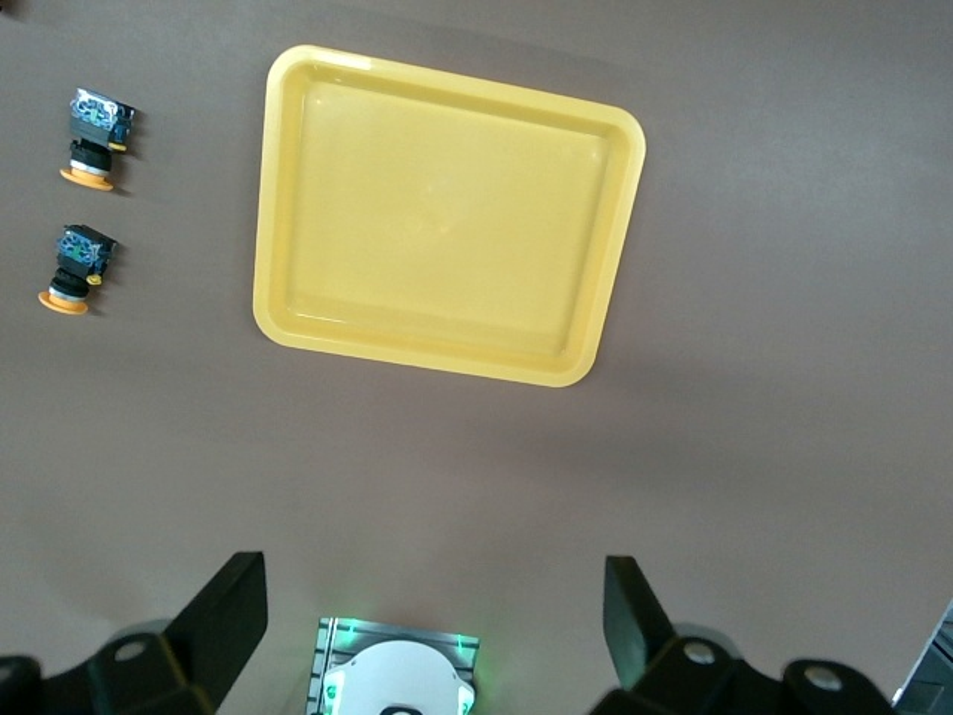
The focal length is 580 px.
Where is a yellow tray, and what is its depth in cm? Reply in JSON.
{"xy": [444, 212], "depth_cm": 54.9}
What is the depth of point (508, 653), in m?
0.712
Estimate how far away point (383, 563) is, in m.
0.664
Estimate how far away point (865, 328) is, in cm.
60.2
